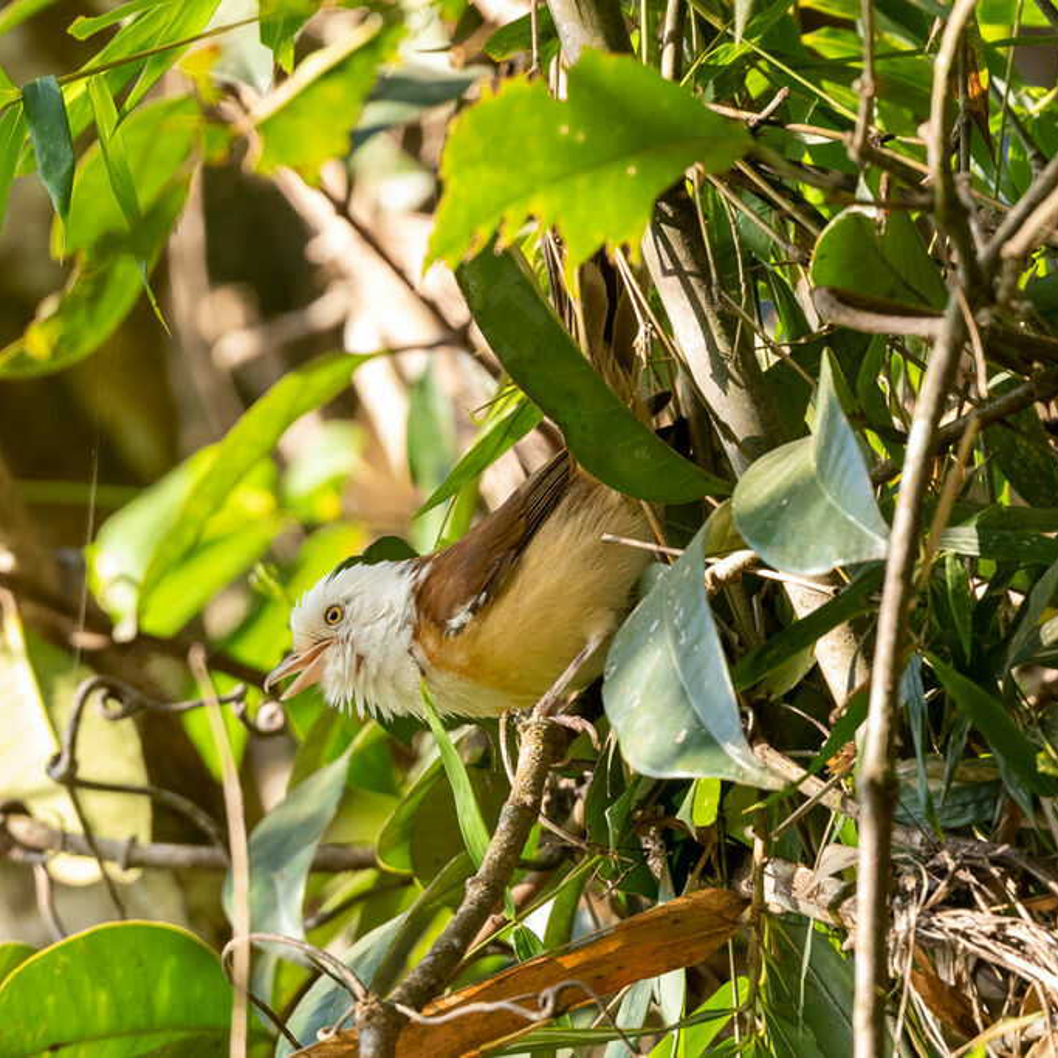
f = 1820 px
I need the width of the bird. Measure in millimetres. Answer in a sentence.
A gripper closing on the bird needs an opening of about 51 mm.
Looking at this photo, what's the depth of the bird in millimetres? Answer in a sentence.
The bird lies at roughly 536 mm from the camera.
